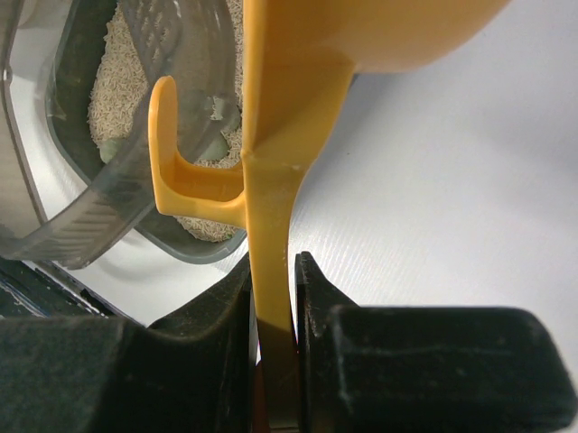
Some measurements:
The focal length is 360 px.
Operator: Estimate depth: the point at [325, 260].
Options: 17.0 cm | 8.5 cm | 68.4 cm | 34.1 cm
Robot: 34.1 cm
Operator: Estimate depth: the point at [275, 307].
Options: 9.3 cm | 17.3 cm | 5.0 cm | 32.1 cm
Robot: 9.3 cm
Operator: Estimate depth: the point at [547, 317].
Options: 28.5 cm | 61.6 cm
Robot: 28.5 cm
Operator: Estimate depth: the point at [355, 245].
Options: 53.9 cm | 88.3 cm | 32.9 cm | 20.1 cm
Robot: 32.9 cm
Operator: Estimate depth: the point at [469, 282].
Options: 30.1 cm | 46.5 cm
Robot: 30.1 cm
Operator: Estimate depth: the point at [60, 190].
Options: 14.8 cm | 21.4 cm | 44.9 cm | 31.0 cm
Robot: 44.9 cm
